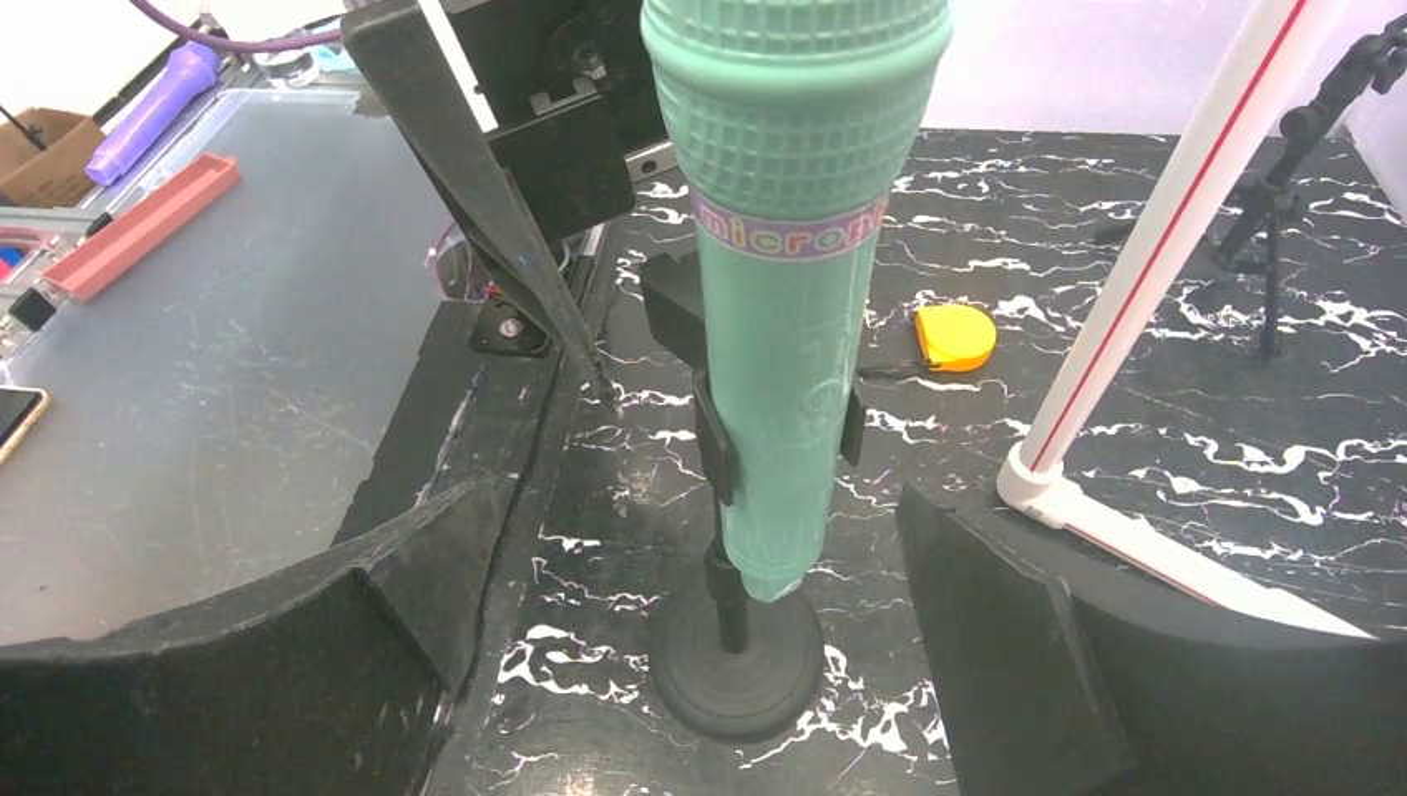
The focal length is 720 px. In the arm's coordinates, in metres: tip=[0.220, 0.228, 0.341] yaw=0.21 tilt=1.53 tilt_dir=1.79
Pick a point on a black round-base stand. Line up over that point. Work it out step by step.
Black round-base stand: pixel (735, 645)
Going straight down, the gripper lands at: (716, 785)
Error right in the picture ≈ 0.013 m
Error up in the picture ≈ 0.070 m
Picture right, in the arm's axes = (cos(yaw), sin(yaw)) = (cos(0.21), sin(0.21)) = (0.978, 0.208)
Picture up, in the arm's axes = (-sin(yaw), cos(yaw)) = (-0.208, 0.978)
Move = error right · picture right + error up · picture up = 0.013 · (0.978, 0.208) + 0.070 · (-0.208, 0.978) = (-0.002, 0.071) m
Target = tip + move = (0.220, 0.228) + (-0.002, 0.071) = (0.218, 0.299) m
Distance to move = √((-0.002)² + 0.071²) = 0.071 m
Lined up to begin with (within 0.02 m)? 0.071 ≥ 0.02, so no
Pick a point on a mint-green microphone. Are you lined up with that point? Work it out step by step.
Mint-green microphone: pixel (793, 78)
Going straight down, the gripper lands at: (716, 785)
Error right in the picture ≈ 0.015 m
Error up in the picture ≈ 0.019 m
Picture right, in the arm's axes = (cos(yaw), sin(yaw)) = (cos(0.21), sin(0.21)) = (0.978, 0.208)
Picture up, in the arm's axes = (-sin(yaw), cos(yaw)) = (-0.208, 0.978)
Move = error right · picture right + error up · picture up = 0.015 · (0.978, 0.208) + 0.019 · (-0.208, 0.978) = (0.011, 0.022) m
Target = tip + move = (0.220, 0.228) + (0.011, 0.022) = (0.231, 0.250) m
Distance to move = √(0.011² + 0.022²) = 0.025 m
Lined up (within 0.02 m)? 0.025 ≥ 0.02, so no
